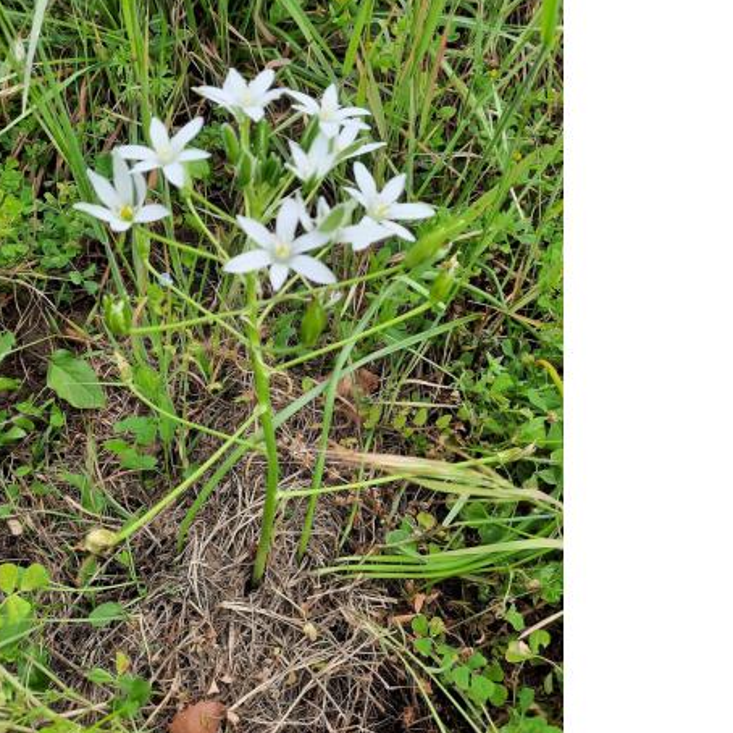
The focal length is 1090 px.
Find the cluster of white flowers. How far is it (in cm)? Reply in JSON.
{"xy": [293, 205], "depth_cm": 33.3}
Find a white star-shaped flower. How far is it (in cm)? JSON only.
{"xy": [281, 249], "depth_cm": 33.6}
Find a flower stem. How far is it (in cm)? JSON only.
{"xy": [267, 436], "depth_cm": 36.7}
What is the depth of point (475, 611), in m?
0.406
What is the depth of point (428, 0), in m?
0.435
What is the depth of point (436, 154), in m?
0.435
